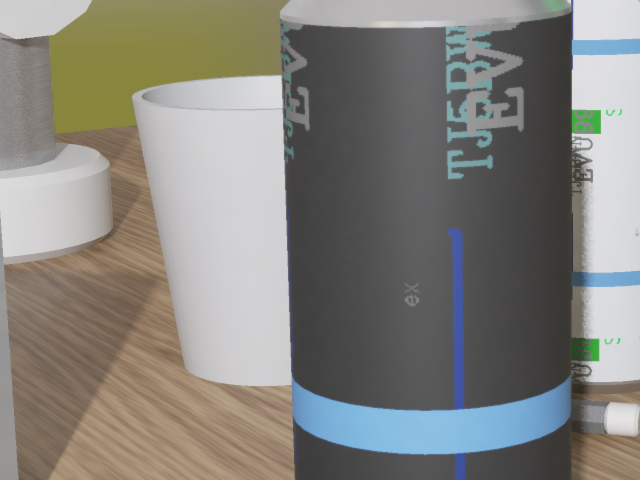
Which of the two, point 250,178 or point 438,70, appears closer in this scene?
point 438,70

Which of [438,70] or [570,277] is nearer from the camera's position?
[438,70]

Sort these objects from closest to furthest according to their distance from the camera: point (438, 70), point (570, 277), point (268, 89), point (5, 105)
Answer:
point (438, 70) < point (570, 277) < point (268, 89) < point (5, 105)

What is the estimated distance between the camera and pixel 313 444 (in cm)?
32.7

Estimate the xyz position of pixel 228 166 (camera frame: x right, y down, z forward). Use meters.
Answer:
(-0.027, -0.021, 0.518)

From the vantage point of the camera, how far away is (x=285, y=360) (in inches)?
21.20

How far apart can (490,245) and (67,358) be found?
0.964ft

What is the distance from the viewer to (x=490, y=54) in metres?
0.30

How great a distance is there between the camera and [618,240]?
510mm

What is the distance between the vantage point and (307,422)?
0.33 meters

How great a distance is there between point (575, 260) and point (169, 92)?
0.478ft

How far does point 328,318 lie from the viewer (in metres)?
0.32

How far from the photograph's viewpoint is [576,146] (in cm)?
50.6

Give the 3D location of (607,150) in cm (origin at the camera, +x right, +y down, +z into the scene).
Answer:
(8.2, -2.5, 50.4)

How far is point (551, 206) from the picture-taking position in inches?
12.42

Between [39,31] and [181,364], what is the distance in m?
0.20

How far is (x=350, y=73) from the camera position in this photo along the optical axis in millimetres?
304

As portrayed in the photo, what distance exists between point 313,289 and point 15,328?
315mm

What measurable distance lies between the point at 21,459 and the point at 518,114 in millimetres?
225

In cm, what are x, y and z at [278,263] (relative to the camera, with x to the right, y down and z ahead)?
(-1.2, 0.7, 52.7)

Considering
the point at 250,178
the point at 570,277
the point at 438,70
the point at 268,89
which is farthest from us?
the point at 268,89

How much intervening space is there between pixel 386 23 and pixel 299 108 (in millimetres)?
25
